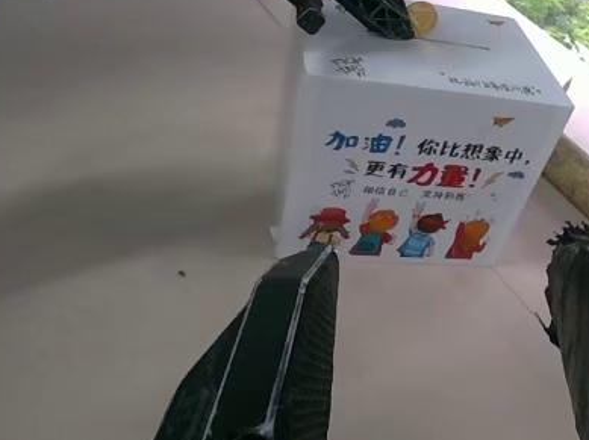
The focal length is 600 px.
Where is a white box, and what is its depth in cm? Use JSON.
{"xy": [421, 141], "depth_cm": 37.9}
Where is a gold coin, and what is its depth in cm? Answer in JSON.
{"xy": [421, 12], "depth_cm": 40.4}
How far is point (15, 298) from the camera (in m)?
0.340
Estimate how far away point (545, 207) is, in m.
0.535
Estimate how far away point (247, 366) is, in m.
0.066
